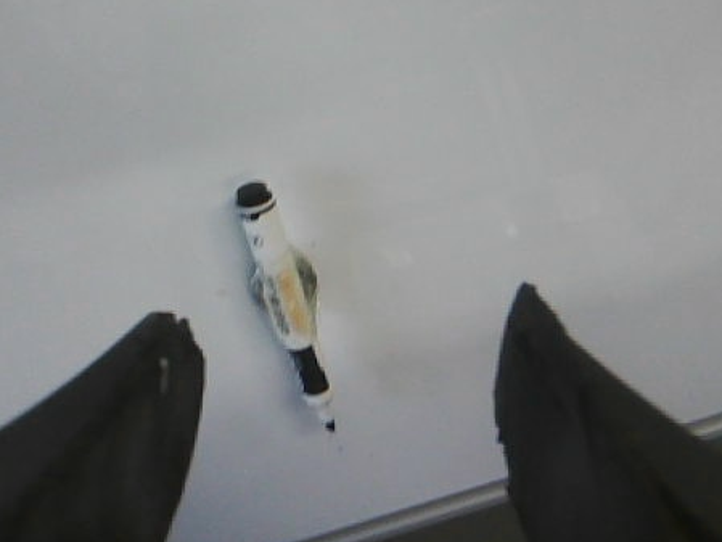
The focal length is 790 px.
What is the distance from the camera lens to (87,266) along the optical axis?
339 mm

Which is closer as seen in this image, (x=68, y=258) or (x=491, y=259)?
(x=68, y=258)

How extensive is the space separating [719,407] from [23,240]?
38.2 cm

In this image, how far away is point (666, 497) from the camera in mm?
77

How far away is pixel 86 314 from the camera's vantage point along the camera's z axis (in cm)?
35.1

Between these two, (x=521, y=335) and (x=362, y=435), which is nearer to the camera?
(x=521, y=335)

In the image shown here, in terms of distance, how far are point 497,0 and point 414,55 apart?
1.55 inches

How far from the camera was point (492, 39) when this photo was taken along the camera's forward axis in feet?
1.039

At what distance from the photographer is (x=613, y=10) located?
32.1 cm

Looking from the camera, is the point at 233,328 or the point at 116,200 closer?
the point at 116,200

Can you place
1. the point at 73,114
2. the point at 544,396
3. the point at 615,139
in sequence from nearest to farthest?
the point at 544,396, the point at 73,114, the point at 615,139

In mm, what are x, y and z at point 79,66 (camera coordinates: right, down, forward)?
(-106, -77, 291)

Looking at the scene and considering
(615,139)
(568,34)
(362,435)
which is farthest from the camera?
(362,435)

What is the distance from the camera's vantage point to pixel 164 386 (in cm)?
10.6

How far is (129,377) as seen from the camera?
9.7cm

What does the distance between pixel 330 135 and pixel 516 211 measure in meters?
0.098

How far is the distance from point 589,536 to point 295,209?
26.5 cm

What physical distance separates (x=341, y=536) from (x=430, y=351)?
5.11 inches

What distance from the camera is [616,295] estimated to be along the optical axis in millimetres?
406

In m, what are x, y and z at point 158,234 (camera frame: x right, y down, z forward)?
(-0.087, -0.016, 0.336)

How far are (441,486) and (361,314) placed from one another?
0.432ft

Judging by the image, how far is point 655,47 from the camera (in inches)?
13.14

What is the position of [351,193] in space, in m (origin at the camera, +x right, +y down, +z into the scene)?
(-0.004, -0.034, 0.344)
